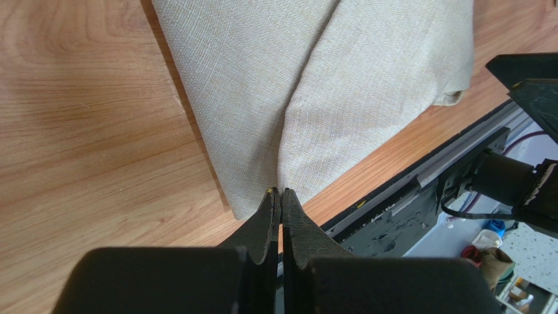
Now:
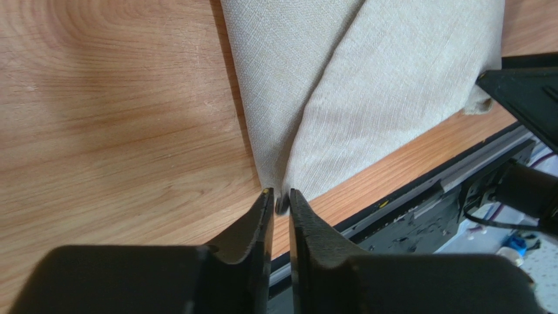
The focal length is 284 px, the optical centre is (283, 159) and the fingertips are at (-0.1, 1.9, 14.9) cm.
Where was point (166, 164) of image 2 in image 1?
[119, 198]
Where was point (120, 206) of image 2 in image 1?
[71, 246]
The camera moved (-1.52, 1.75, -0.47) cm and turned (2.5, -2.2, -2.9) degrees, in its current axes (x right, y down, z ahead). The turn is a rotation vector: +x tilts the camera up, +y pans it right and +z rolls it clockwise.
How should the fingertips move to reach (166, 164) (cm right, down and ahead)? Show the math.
Same point in image 1: (119, 198)
Lens distortion: small
Without the rotation = (119, 198) rotated by (-2.5, 2.2, 2.9) degrees = (130, 202)
Shift in y = 202 - 164 = 38 px
Pixels from centre = 202 - 159 = 43 px
Depth = (focal length * move down - pixels from centre * move ahead) / shift = (284 * 1.75 - 43 * (-0.47)) / 38 = (497 - (-20.21)) / 38 = 517.21 / 38 = 13.6 cm
Right of the camera = (x - centre x) * depth / focal length = (166 - 283) * 13.6 / 284 = -5.6 cm
Down from the camera = (y - centre y) * depth / focal length = (164 - 159) * 13.6 / 284 = 0.2 cm
Offset = (right, down, depth) - fingertips = (-5.6, 0.2, 13.6) - (-0.1, 1.9, 14.9) = (-5.5, -1.7, -1.3) cm
Between the fingers? no
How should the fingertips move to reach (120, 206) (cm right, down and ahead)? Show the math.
Same point in image 1: (71, 246)
Lens distortion: small
Without the rotation = (71, 246) rotated by (-2.5, 2.2, 2.9) degrees = (81, 247)
Shift in y = 247 - 206 = 41 px
Pixels from centre = 247 - 159 = 88 px
Depth = (focal length * move down - pixels from centre * move ahead) / shift = (284 * 1.75 - 88 * (-0.47)) / 41 = (497 - (-41.36)) / 41 = 538.36 / 41 = 13.1 cm
Right of the camera = (x - centre x) * depth / focal length = (120 - 283) * 13.1 / 284 = -7.5 cm
Down from the camera = (y - centre y) * depth / focal length = (206 - 159) * 13.1 / 284 = 2.2 cm
Offset = (right, down, depth) - fingertips = (-7.5, 2.2, 13.1) - (-0.1, 1.9, 14.9) = (-7.4, 0.3, -1.8) cm
Between the fingers? no
